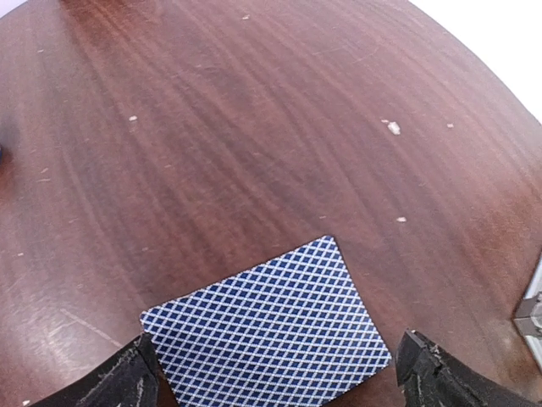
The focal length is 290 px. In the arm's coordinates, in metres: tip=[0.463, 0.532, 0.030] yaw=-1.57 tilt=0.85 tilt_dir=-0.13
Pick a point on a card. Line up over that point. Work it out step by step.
Card: pixel (281, 334)
Spot straight below the gripper: (276, 353)
Error right in the picture ≈ 0.002 m
Error up in the picture ≈ 0.007 m
Picture right, in the arm's axes = (cos(yaw), sin(yaw)) = (cos(-1.57), sin(-1.57)) = (0.001, -1.000)
Picture up, in the arm's axes = (-sin(yaw), cos(yaw)) = (1.000, 0.001)
Move = error right × picture right + error up × picture up = 0.002 × (0.001, -1.000) + 0.007 × (1.000, 0.001) = (0.007, -0.002) m
New position = tip + move = (0.463, 0.532) + (0.007, -0.002) = (0.470, 0.530) m
Distance to move = √(0.007² + (-0.002)²) = 0.007 m
Lined up before the move (within 0.02 m)? 0.007 < 0.02, so yes
